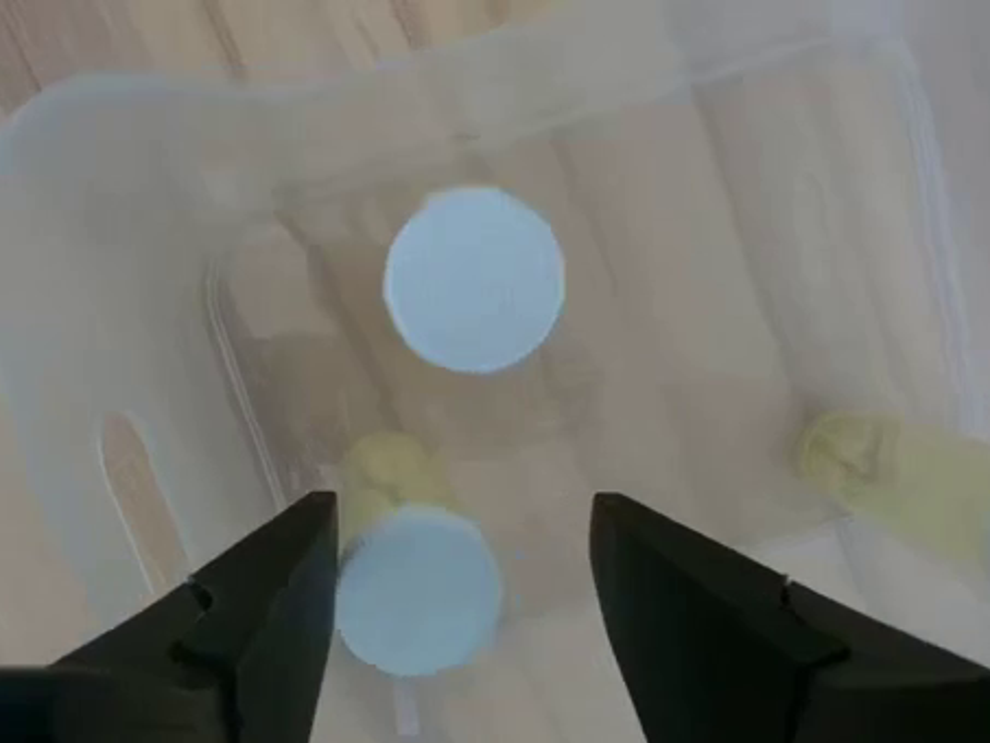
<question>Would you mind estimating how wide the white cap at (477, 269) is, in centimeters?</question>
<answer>~2.6 cm</answer>
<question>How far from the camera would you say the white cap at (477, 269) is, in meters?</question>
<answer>~0.102 m</answer>
